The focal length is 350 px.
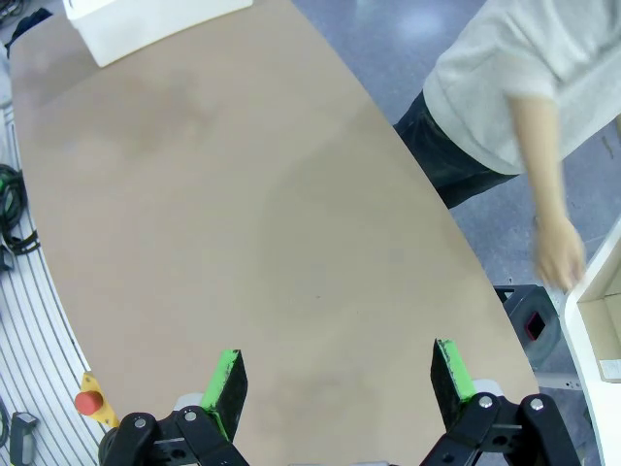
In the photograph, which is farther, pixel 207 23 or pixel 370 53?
pixel 370 53

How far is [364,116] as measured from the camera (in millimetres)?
560

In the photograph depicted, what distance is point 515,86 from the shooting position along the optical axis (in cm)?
43.4

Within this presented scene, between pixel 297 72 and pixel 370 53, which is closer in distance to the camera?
pixel 297 72

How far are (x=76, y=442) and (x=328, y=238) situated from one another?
593 mm

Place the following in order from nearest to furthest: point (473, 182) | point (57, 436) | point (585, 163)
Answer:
point (57, 436), point (473, 182), point (585, 163)

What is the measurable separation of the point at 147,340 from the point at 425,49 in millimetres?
2210

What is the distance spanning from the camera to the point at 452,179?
0.764 m

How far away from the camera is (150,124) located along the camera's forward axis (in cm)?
50.2

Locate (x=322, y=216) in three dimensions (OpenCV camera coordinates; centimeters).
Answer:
(1.8, -3.6, 50.8)

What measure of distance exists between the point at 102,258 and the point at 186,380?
211 millimetres

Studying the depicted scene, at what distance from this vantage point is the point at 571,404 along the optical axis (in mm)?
1405

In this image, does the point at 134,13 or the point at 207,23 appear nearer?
the point at 134,13

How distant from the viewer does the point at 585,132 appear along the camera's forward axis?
0.476 metres

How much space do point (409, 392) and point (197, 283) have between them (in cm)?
34.1

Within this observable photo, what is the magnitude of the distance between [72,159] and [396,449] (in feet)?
2.217

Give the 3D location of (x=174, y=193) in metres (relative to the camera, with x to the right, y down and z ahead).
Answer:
(-0.198, -0.069, 0.483)

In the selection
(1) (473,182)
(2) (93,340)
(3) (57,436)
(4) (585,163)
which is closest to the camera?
(2) (93,340)

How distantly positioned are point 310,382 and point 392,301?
164 millimetres

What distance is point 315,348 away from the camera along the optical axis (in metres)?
0.463

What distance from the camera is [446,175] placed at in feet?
2.456

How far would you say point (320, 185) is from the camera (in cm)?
51.9

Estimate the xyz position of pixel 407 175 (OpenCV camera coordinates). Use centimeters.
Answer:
(15.6, -10.6, 54.5)
